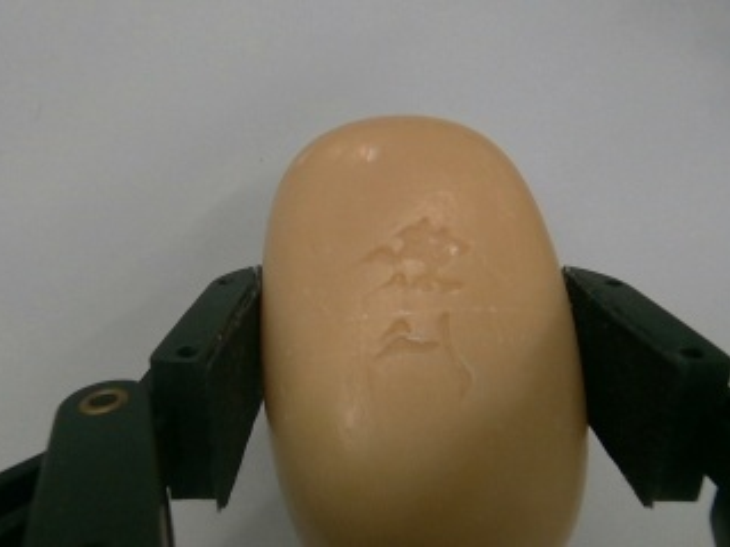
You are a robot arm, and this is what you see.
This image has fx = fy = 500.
the peach-coloured oval soap bar near (423, 331) to point (315, 217) dist: 0.027 meters
spatial distance point (258, 37) to point (532, 459): 0.176 meters
farthest of the peach-coloured oval soap bar near (423, 331) and point (258, 37): point (258, 37)
estimated 3D distance, point (566, 23) to point (728, 329): 0.128 meters
point (532, 459) range from camera: 0.073 meters
camera range to point (179, 365): 0.066 meters
